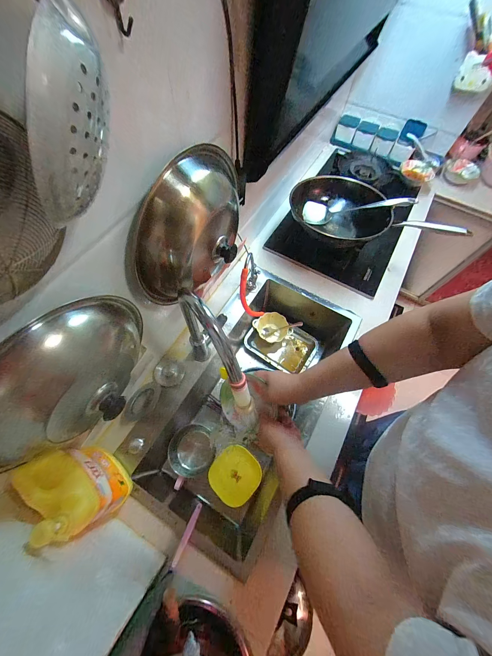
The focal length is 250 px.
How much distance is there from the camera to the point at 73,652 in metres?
0.262

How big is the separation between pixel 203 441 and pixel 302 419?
0.324 m

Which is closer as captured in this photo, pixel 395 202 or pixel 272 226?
pixel 395 202

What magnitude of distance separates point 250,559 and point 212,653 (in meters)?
0.164

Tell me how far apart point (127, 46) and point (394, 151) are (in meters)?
1.352

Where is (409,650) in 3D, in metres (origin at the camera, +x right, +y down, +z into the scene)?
(0.125, 0.246, 0.187)

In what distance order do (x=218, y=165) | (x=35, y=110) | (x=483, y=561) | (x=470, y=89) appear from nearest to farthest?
1. (x=35, y=110)
2. (x=483, y=561)
3. (x=218, y=165)
4. (x=470, y=89)

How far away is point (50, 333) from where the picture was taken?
33.8 centimetres

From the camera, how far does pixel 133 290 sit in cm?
45.6

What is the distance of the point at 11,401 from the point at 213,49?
60.8 cm

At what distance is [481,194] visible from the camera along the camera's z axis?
118.0cm

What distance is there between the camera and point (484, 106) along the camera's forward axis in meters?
1.148

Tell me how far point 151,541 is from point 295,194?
104.9 centimetres

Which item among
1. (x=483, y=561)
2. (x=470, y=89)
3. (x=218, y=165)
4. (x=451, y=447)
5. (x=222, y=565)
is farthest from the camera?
(x=470, y=89)

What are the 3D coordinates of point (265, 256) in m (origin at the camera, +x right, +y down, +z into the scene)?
(0.072, -0.266, 0.909)

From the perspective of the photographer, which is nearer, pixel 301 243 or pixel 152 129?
pixel 152 129

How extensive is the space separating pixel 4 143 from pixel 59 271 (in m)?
0.167

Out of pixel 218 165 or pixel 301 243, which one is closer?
pixel 218 165

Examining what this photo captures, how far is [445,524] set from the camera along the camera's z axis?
245mm

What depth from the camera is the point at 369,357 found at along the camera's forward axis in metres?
0.431

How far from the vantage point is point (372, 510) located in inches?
16.13

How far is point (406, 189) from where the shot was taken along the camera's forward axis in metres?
1.104

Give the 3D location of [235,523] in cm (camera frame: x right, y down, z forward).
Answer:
(-3.1, 55.2, 69.1)
